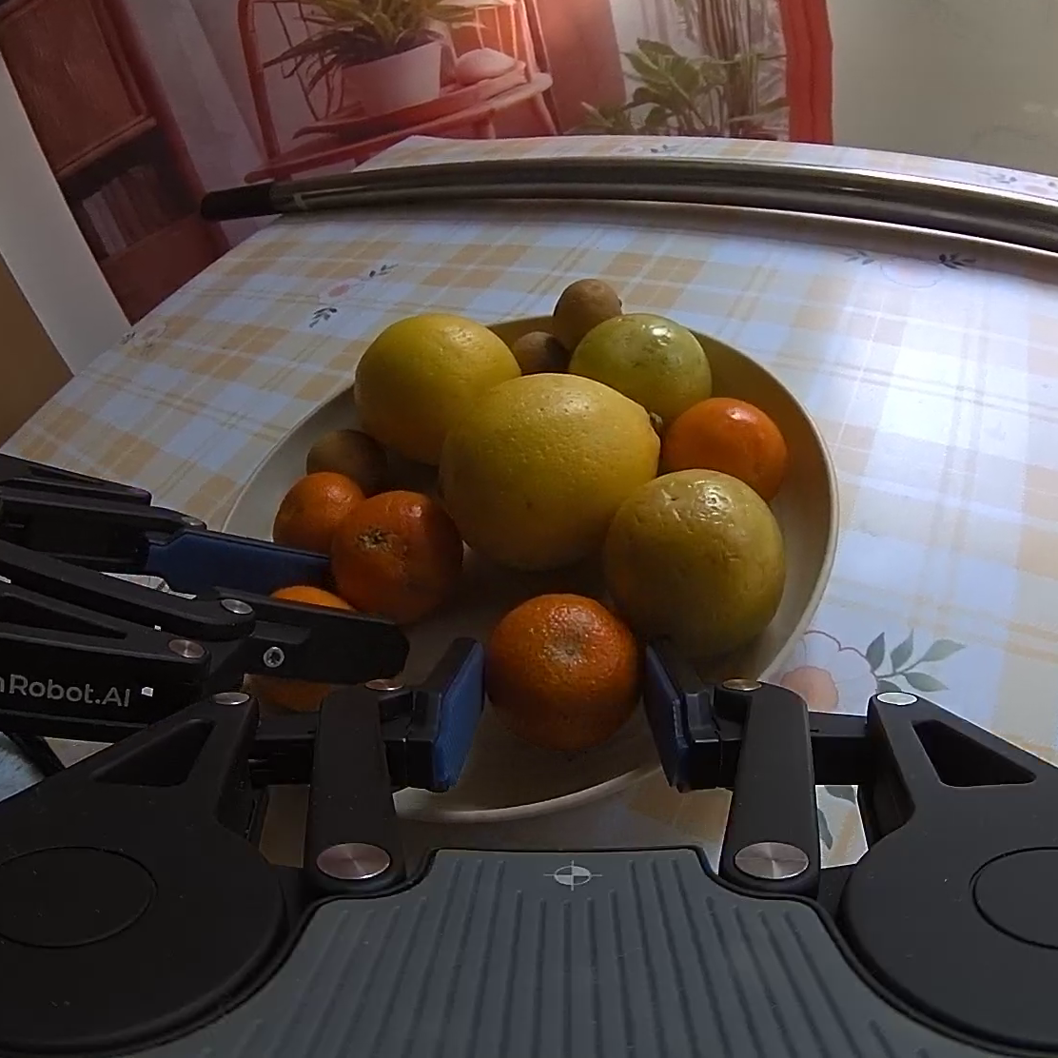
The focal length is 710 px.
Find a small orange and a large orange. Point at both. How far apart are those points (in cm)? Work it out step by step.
Small orange: at (561, 660), depth ≈ 13.9 cm
Large orange: at (398, 553), depth ≈ 19.3 cm
Offset in the image plane ≈ 4.8 cm
Depth offset = 19.3 − 13.9 = 5.4 cm
Total distance = √(offset in the image plane² + depth offset²) = √(4.8² + 5.4²) = 7.2 cm
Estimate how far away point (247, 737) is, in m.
0.08
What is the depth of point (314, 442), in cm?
25.0
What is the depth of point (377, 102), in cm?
88.5
